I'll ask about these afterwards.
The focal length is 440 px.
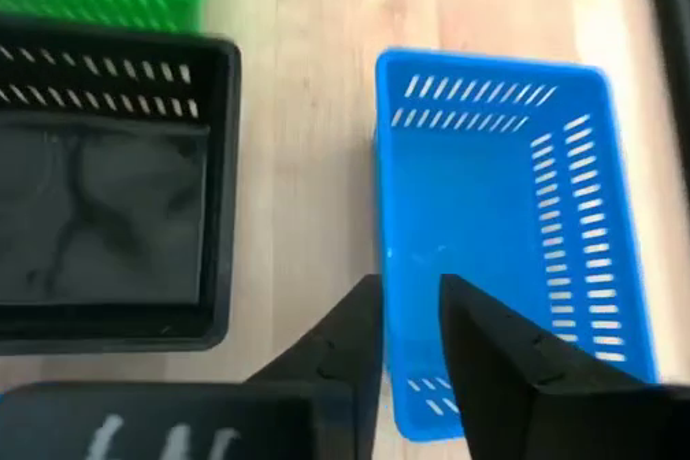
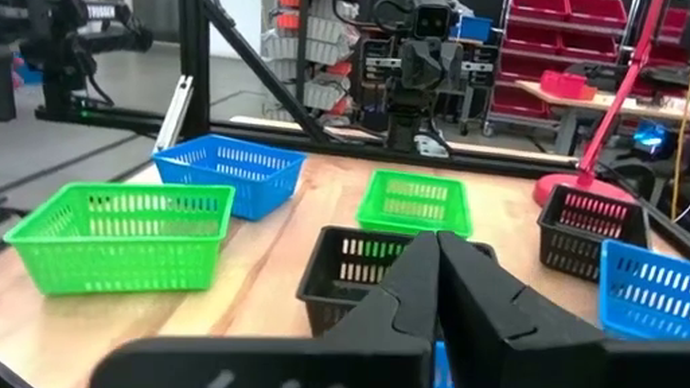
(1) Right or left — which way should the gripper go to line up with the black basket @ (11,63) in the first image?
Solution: Left.
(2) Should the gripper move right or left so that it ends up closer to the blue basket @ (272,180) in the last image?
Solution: Left.
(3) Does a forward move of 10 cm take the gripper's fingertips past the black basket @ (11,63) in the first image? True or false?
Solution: True.
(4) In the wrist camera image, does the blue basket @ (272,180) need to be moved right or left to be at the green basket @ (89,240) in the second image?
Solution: Left.
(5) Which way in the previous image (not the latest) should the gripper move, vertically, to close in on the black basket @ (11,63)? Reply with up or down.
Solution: Up.
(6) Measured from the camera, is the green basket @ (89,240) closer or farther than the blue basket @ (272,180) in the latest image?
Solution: Closer.
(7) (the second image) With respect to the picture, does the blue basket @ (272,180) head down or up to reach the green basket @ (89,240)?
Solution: Down.
